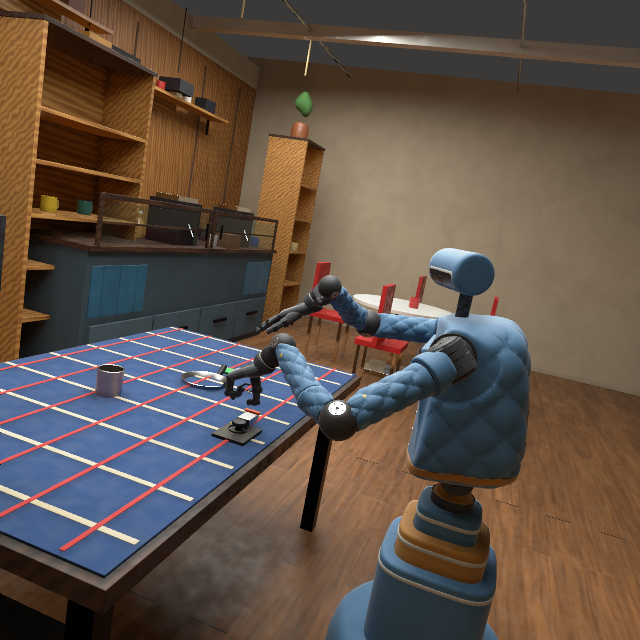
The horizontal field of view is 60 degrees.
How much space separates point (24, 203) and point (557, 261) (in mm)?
6003

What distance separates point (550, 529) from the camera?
9.775 ft

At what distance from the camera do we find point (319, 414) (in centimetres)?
128.8

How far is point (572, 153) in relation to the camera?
6.78 metres

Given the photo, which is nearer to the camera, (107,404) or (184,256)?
(107,404)

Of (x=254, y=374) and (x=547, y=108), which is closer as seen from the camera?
(x=254, y=374)

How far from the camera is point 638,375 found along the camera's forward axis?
22.374 feet

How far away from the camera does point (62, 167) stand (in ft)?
11.31

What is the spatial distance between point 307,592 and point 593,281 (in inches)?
238.26

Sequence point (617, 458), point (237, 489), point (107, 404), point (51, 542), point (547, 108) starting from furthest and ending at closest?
point (547, 108) > point (617, 458) > point (107, 404) > point (237, 489) > point (51, 542)

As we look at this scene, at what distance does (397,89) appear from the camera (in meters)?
7.35

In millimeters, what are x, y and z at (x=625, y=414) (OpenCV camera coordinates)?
(3196, 989, 5797)

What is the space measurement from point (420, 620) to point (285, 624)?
59.0 centimetres

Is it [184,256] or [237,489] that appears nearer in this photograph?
[237,489]

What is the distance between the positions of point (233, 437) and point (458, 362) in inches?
25.64

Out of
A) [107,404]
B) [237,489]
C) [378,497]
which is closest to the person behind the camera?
[237,489]

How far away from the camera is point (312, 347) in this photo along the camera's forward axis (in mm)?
6229

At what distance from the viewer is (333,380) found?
2321 mm

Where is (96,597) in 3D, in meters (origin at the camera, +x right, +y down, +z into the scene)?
(-0.365, 0.453, 0.905)

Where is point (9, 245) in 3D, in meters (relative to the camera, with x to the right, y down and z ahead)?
(-1.875, -0.450, 3.346)

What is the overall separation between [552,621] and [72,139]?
4.11 metres

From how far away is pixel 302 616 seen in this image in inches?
78.18

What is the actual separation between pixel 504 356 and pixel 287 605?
1284mm
